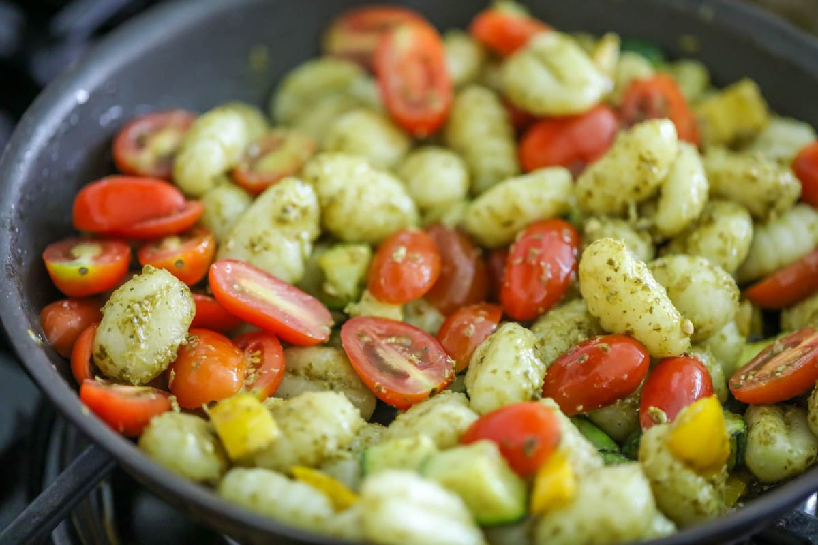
The halved cherry tomato @ (270, 303) length?

3.2 cm

The tomato flesh @ (396, 360) length?

2.9 cm

The potato gnocchi piece @ (630, 299) length?

3.3 cm

Quick check: width of the yellow squash piece @ (700, 437)?

1.6 cm

Edge to edge, how wide is the potato gnocchi piece @ (630, 299)?

1.7 cm

How wide is the tomato flesh @ (396, 360), for grasping purposes?

1.9 cm

What's the camera depth reading for the zucchini piece @ (480, 481)?

24.4 cm

